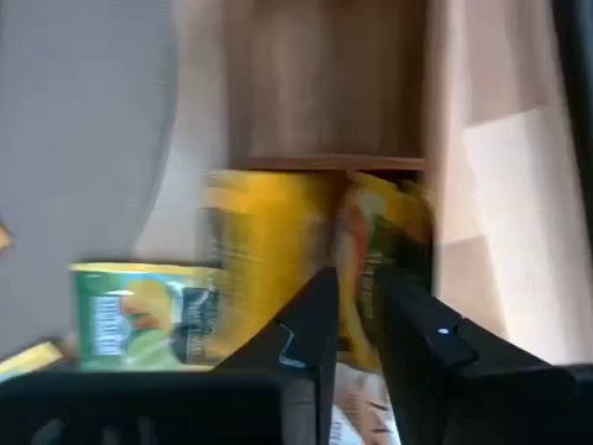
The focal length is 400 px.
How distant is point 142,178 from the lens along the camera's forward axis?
0.20 m

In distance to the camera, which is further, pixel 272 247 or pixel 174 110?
pixel 174 110

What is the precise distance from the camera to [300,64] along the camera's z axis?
0.18 metres

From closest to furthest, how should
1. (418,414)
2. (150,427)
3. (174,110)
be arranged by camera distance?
(150,427), (418,414), (174,110)

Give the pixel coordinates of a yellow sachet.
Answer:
[362,278]

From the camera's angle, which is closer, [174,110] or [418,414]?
[418,414]

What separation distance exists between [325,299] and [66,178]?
16.2 centimetres

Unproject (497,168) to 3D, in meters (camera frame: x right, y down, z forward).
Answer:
(0.100, -0.027, 0.194)

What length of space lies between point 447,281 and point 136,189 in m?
0.16

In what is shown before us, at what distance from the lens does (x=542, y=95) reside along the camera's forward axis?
0.19 m

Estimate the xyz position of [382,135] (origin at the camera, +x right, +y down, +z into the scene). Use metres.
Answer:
(0.041, -0.041, 0.189)

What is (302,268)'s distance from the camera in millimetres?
166

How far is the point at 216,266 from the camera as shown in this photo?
204 mm

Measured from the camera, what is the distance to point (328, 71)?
18.4 centimetres

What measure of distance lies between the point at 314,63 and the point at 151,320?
147 millimetres

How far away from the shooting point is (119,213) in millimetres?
198

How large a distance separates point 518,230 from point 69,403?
21.3 centimetres

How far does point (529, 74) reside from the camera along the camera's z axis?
18.5 centimetres
